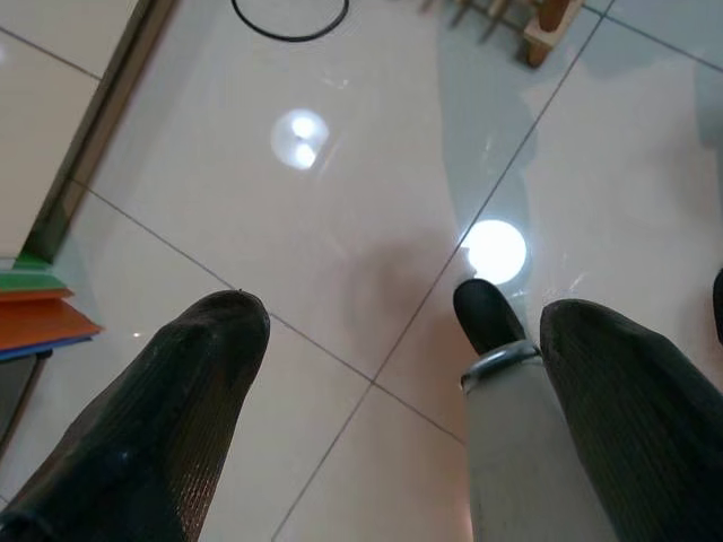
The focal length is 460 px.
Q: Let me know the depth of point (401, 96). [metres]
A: 0.643 metres
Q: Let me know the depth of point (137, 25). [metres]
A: 0.666 metres
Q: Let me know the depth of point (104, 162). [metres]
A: 0.754 metres
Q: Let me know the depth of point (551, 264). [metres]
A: 0.620 metres
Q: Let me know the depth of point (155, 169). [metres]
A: 0.740 metres
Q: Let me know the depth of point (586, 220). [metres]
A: 0.608 metres
